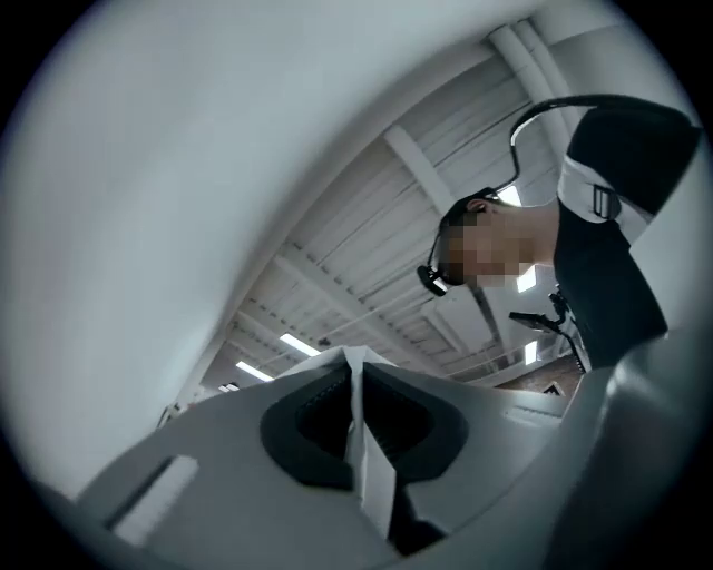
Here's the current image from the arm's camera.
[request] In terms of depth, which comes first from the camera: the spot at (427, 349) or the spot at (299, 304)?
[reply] the spot at (299, 304)
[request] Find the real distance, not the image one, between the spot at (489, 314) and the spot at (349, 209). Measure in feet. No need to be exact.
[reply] 9 ft
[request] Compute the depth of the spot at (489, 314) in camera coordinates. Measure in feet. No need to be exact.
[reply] 8 ft
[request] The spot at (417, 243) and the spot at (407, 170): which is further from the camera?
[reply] the spot at (417, 243)
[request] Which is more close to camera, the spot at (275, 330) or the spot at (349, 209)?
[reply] the spot at (349, 209)
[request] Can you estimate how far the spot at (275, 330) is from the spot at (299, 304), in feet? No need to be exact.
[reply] 3 ft
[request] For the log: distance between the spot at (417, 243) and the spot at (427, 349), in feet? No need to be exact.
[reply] 8 ft
